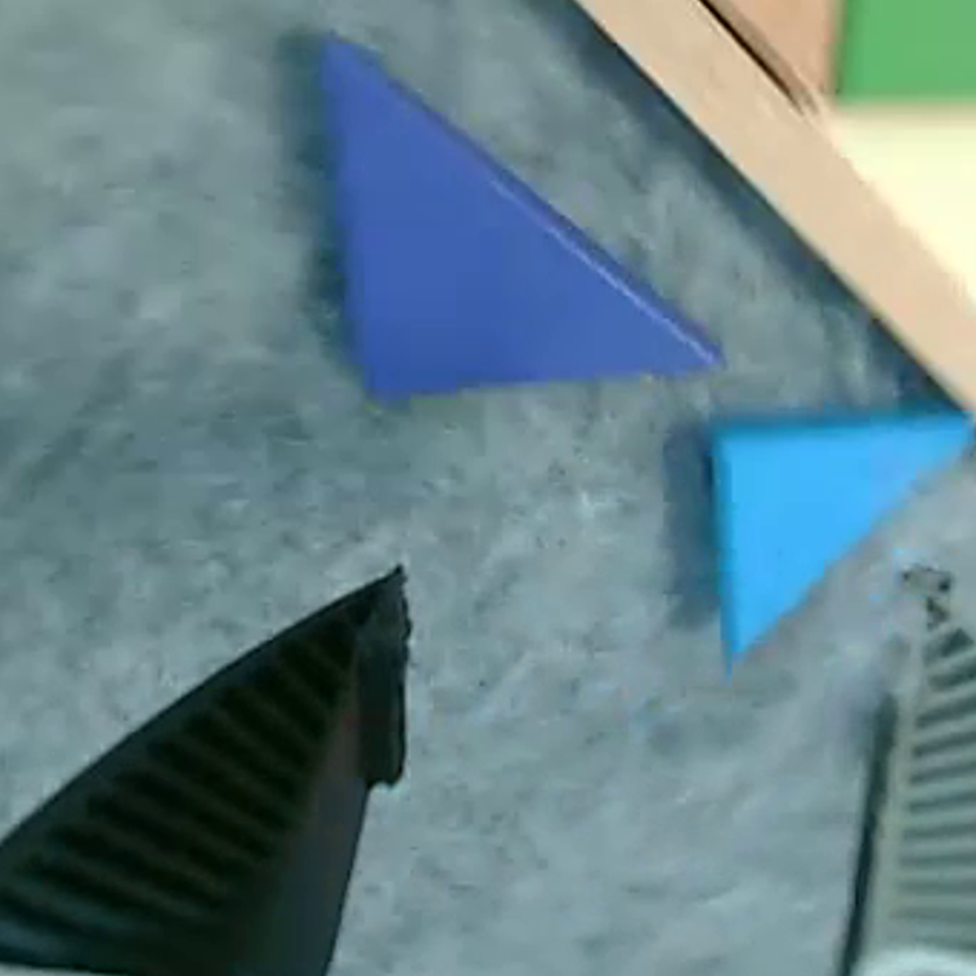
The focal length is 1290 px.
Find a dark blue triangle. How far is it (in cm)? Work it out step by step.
Location: (477, 288)
Endpoints: (368, 385), (530, 192)
Span in pixels = √((530 - 368)² + (385 - 192)²) = 252 px
True span ≈ 3.4 cm
Distance = focal length × true span / span in pixels = 1290 × 3.4 / 252 = 17.4 cm
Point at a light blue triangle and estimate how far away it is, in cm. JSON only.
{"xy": [805, 483], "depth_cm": 17.7}
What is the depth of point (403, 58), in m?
0.17
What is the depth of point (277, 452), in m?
0.19
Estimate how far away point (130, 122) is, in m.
0.17
